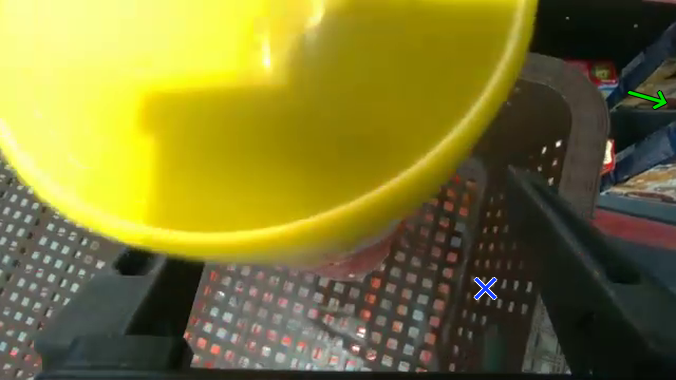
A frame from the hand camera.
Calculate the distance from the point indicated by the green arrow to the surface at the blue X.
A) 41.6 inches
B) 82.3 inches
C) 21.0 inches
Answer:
C
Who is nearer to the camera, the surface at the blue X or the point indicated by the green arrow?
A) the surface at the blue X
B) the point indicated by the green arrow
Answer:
A
